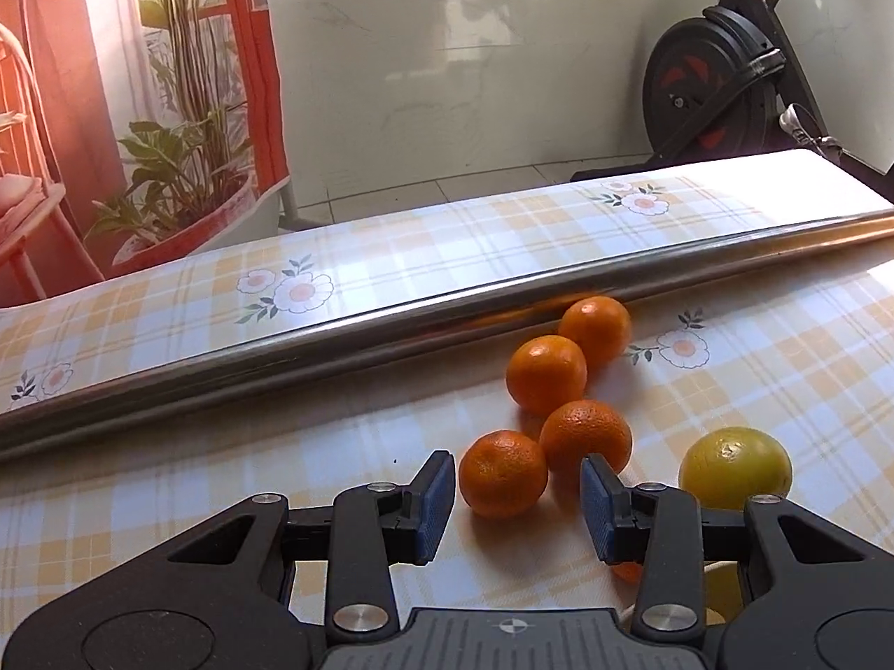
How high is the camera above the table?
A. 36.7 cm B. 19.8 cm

B

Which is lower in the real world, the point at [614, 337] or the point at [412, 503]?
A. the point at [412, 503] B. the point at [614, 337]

B

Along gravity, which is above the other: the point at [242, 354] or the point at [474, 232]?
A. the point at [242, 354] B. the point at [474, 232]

A

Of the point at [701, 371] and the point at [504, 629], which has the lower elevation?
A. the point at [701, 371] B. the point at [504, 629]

A

